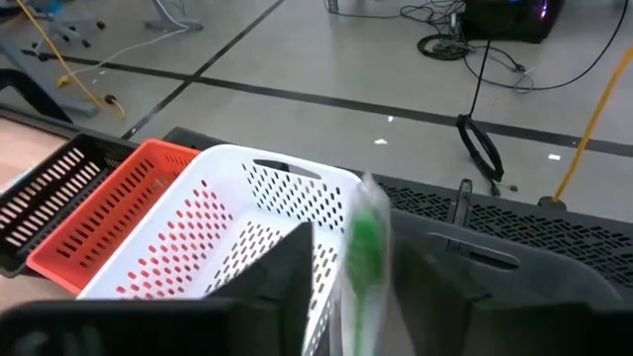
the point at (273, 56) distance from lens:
2.25 m.
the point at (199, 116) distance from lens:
1.94 m.
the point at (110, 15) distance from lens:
3.39 m.
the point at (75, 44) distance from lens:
3.04 m.
